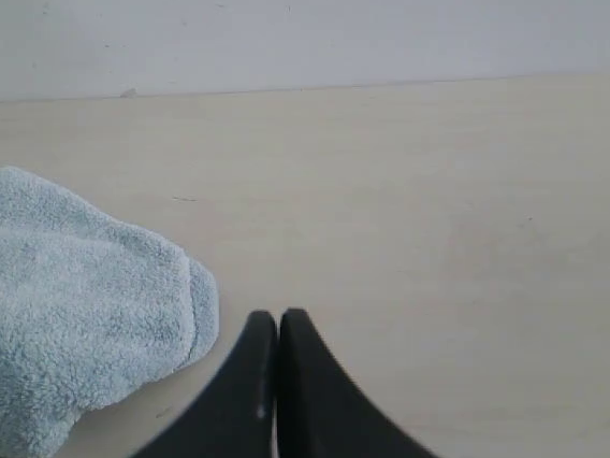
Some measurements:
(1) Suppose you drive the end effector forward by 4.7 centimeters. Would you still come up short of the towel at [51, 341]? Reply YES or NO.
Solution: YES.
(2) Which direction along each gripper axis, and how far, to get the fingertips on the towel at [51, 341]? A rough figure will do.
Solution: The gripper should go 11 centimeters left, 8 centimeters down and 11 centimeters forward.
